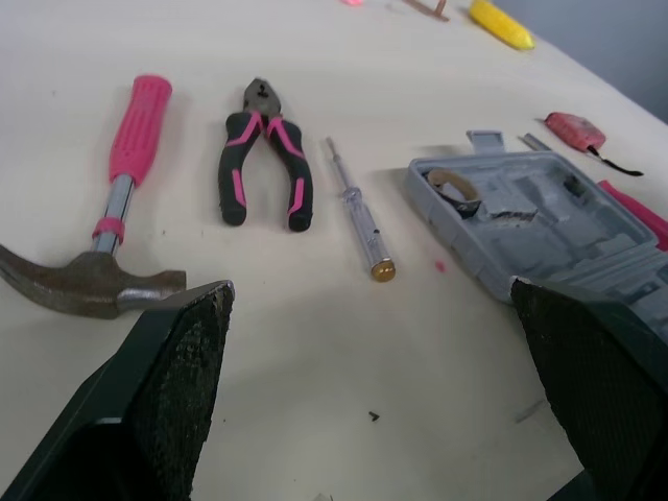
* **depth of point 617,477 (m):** 0.066
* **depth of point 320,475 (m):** 0.154
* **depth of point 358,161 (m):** 0.305
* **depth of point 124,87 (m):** 0.278
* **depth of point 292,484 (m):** 0.148
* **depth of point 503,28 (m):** 0.669
